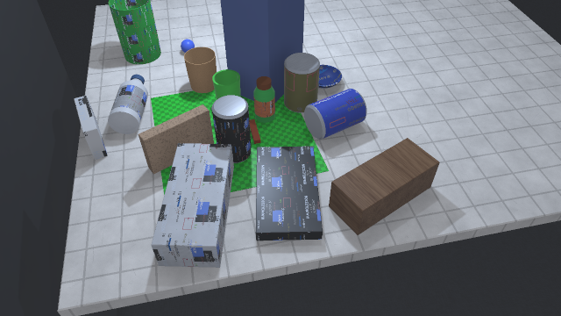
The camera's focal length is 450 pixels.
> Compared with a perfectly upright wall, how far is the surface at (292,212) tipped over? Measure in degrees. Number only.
90
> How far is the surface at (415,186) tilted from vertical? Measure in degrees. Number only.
0
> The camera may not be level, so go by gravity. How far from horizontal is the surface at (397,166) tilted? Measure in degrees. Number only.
0
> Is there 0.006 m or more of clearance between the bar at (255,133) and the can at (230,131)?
Yes
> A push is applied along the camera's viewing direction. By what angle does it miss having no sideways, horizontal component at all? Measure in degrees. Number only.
44
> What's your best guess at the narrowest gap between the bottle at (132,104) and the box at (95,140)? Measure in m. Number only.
0.021
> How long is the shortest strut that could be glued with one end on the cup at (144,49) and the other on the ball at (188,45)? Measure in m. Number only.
0.052
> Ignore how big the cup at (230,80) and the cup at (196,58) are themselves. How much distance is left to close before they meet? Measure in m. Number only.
0.023
